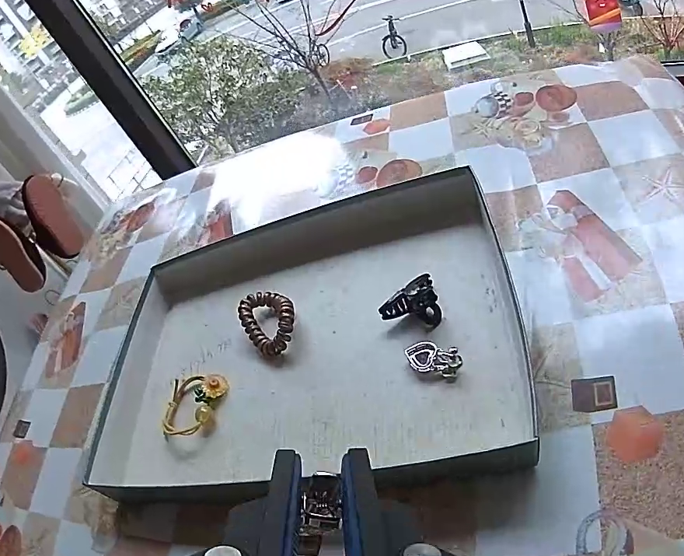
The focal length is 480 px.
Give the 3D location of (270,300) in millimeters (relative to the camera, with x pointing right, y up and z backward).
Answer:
(-53, -16, -349)

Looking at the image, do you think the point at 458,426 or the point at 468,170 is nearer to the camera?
the point at 458,426

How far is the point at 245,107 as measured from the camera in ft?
4.28

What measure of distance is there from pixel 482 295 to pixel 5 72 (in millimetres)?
1466

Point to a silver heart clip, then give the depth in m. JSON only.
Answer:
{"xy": [431, 359], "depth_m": 0.267}

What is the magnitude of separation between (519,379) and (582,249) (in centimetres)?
10.4

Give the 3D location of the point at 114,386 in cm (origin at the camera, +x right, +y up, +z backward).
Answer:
(-17.5, -7.9, -33.2)

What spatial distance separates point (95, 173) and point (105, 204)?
213 mm

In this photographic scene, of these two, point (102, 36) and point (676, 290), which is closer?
point (676, 290)

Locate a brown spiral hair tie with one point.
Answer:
(268,318)

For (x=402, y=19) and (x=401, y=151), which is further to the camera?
(x=402, y=19)

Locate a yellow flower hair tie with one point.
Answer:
(194, 410)

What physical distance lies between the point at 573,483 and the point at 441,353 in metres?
0.10

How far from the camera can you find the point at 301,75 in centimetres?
121.9

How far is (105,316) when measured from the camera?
0.46m

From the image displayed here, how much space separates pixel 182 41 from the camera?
113.1 cm

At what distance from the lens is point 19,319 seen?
118.1 centimetres

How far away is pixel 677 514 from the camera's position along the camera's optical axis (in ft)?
0.53

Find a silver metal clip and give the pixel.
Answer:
[320, 503]

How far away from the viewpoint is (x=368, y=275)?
1.120 feet

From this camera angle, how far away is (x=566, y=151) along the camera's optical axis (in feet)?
1.15
